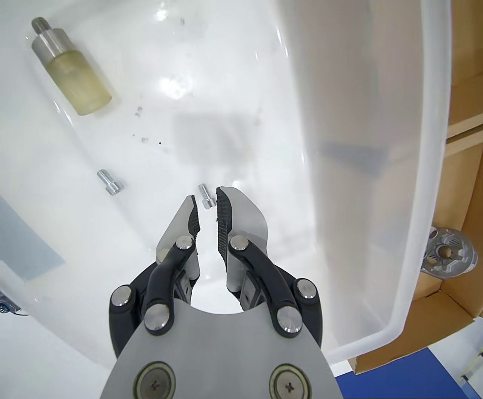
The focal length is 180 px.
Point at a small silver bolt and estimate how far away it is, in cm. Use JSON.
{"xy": [206, 197], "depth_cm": 17.0}
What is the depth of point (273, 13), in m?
0.113
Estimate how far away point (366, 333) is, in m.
0.128
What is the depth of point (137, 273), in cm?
20.1
